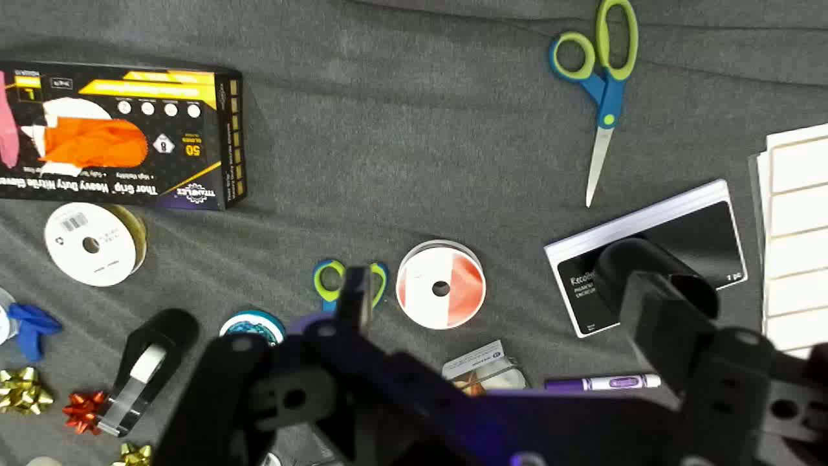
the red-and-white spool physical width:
0.10 metres
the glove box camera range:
0.44 metres
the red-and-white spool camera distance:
0.54 metres
